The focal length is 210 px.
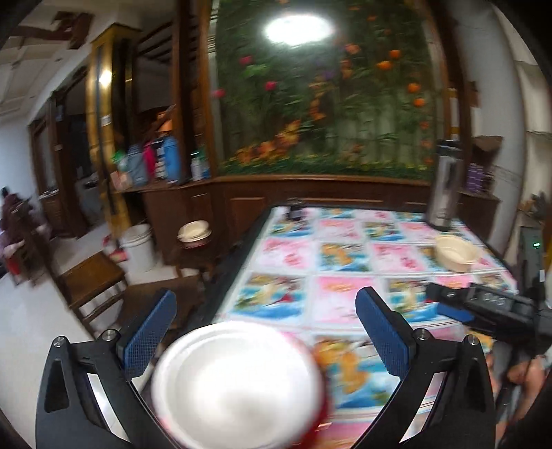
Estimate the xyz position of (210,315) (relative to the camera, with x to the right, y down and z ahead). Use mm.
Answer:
(-95, 156, 342)

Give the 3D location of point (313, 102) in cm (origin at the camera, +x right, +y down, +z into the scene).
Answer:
(31.7, -80.6, 119.5)

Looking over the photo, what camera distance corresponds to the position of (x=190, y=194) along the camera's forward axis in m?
1.46

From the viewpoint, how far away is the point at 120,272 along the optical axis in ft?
2.89

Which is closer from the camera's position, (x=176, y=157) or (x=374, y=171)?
(x=374, y=171)

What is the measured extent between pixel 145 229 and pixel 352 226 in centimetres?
172.1

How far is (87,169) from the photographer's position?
3.37m

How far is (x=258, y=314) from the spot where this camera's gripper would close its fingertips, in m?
0.24

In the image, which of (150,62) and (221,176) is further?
(150,62)

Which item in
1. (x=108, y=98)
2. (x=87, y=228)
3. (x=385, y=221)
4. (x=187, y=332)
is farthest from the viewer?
(x=87, y=228)

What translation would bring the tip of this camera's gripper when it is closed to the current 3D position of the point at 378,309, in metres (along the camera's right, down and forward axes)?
(0.052, 0.004, -0.048)

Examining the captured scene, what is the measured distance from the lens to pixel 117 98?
1379mm

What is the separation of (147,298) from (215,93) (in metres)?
1.36

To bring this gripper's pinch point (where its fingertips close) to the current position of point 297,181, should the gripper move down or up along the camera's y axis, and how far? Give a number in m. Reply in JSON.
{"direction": "up", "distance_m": 0.329}

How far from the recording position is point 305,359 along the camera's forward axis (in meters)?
0.18

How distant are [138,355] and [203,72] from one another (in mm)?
1635

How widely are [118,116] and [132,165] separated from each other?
0.64 meters

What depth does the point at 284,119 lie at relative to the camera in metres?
1.30

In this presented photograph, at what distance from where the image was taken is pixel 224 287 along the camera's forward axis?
0.41 metres

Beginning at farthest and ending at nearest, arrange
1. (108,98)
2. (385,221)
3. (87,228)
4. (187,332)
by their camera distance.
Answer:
(87,228)
(108,98)
(385,221)
(187,332)

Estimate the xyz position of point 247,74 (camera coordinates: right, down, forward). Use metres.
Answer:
(-0.123, -1.042, 1.187)

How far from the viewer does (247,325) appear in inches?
8.27

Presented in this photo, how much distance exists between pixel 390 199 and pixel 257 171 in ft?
3.14

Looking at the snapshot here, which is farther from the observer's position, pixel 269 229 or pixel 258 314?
pixel 269 229

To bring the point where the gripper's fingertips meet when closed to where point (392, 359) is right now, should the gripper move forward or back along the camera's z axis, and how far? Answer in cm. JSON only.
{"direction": "back", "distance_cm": 6.8}

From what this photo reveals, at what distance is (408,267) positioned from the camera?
40.6cm

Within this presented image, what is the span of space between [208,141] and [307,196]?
0.79m
